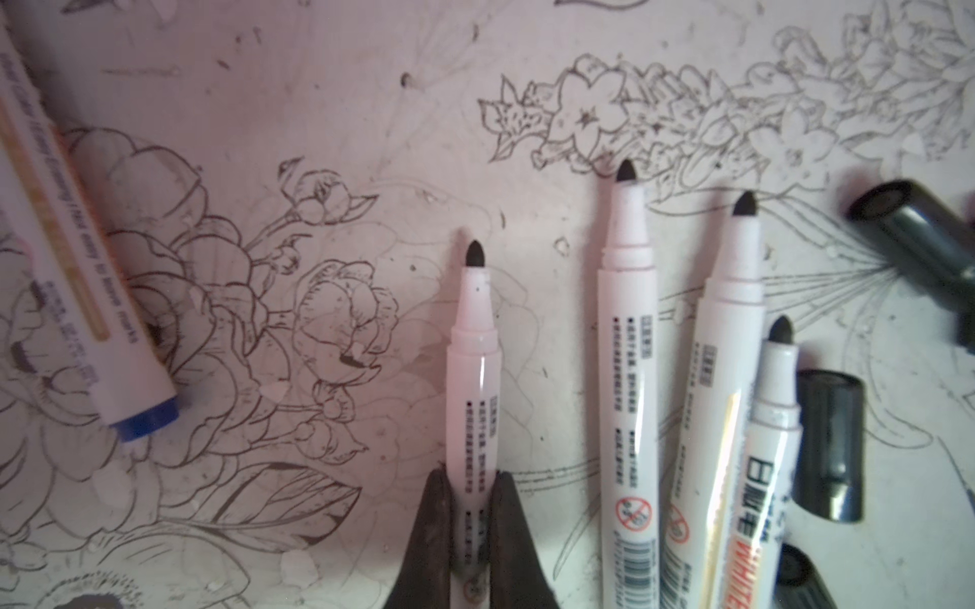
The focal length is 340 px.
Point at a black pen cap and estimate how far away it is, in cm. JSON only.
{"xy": [827, 487], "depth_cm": 8.9}
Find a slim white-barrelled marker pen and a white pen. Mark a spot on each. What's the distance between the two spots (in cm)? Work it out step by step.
Slim white-barrelled marker pen: pixel (472, 351), depth ~ 8.3 cm
White pen: pixel (627, 273), depth ~ 8.0 cm
Difference in the image plane ~ 4.0 cm
Depth difference = 8.3 - 8.0 = 0.3 cm
Total distance = sqrt(difference in the image plane**2 + depth difference**2) = sqrt(4.0**2 + 0.3**2) = 4.0 cm
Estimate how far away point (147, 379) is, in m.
0.084
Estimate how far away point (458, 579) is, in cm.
8.9
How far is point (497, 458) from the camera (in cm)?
9.8
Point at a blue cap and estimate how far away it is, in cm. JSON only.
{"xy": [160, 415], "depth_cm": 8.6}
